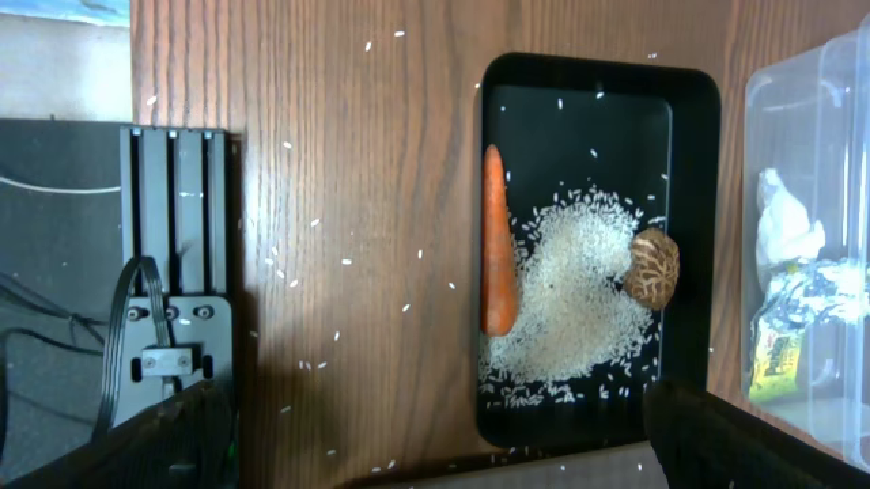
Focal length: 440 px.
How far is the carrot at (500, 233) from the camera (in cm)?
31.5
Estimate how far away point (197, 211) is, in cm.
27.2
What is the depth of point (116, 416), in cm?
25.9
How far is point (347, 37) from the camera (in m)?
0.301
